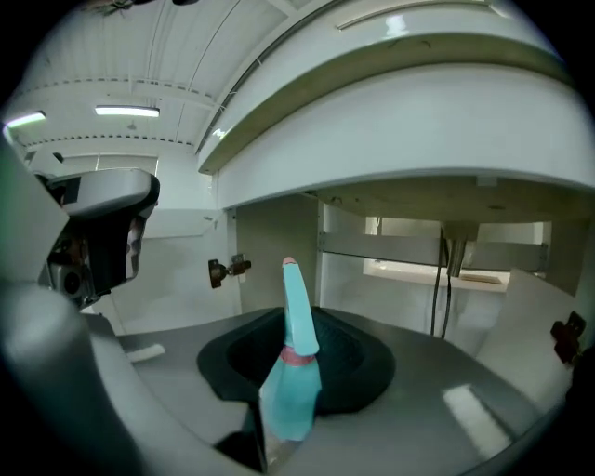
### i need the depth for pixel x=334, y=257
Answer in a sentence.
It's roughly 24.1 in from the lens.

### Distance of pixel x=247, y=265 from the lens? Tell me briefly.
About 12.8 in.

### Work out how far pixel x=364, y=142 is from the camera's viewpoint. Tell me briefly.
Depth: 3.3 in.

### How far away from the viewer does pixel x=191, y=155 sit? Answer in a sentence.
Pixel x=191, y=155 sits about 116.1 in away.

### Out of pixel x=342, y=306 and pixel x=214, y=125, which is closer in? Answer in a sentence.
Pixel x=342, y=306 is nearer the lens.

### For the log: distance between pixel x=364, y=142 and pixel x=342, y=306? Tell me briefly.
26.3 in

